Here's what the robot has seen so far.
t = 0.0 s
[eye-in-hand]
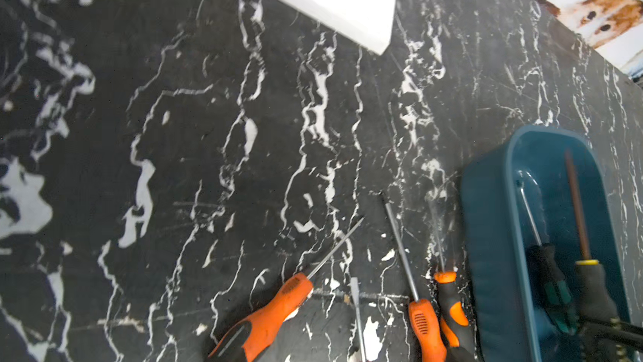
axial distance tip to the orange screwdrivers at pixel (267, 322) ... 56 millimeters
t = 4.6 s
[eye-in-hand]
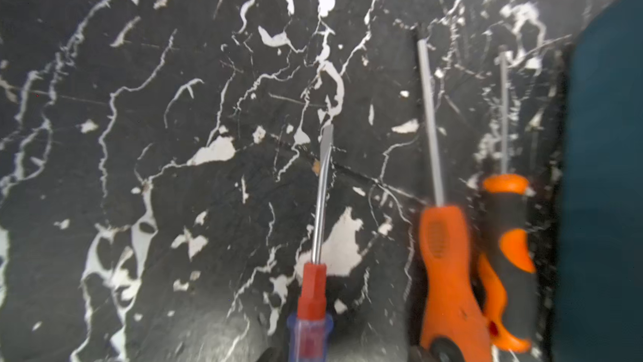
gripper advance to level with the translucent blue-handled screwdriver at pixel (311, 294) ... 26 millimeters
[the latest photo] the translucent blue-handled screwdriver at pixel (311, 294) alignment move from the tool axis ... 17 millimeters left, 7 millimeters up
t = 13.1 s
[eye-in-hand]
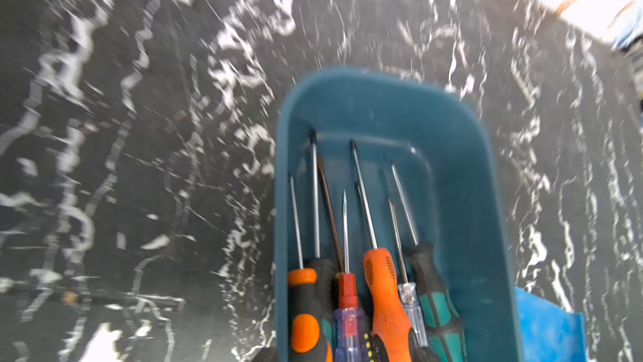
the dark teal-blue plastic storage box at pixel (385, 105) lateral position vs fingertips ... 30 millimeters right
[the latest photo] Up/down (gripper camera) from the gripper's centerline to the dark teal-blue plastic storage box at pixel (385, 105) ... up
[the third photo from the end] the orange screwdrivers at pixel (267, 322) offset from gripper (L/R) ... 52 millimeters left
